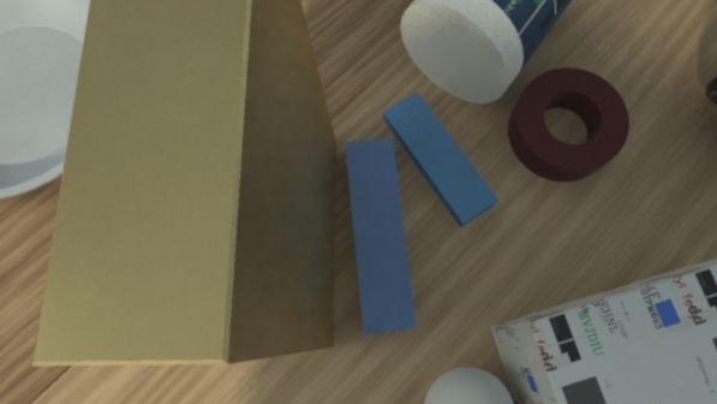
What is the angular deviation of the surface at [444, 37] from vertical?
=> 0°
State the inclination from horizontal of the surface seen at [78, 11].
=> 34°
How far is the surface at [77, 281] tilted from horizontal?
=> 0°
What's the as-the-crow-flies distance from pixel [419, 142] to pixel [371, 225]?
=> 57 millimetres
